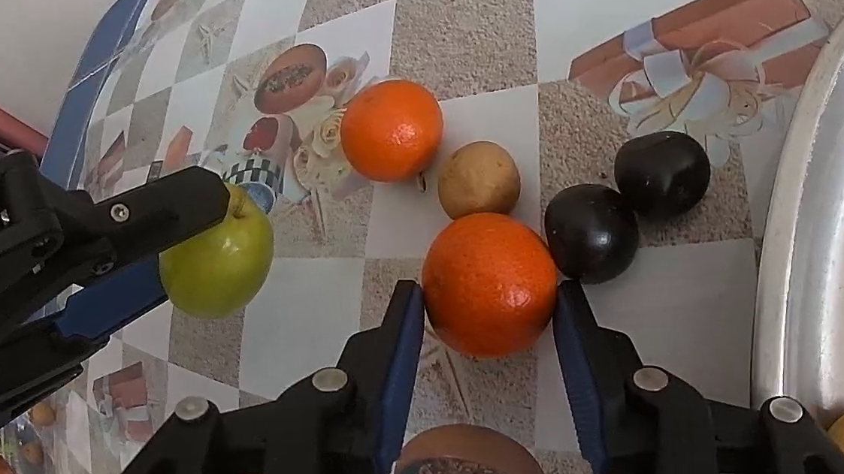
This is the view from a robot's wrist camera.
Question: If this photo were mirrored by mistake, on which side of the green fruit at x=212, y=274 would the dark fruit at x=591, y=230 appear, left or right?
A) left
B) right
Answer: A

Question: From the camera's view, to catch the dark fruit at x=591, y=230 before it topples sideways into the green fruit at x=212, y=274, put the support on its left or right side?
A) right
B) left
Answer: B

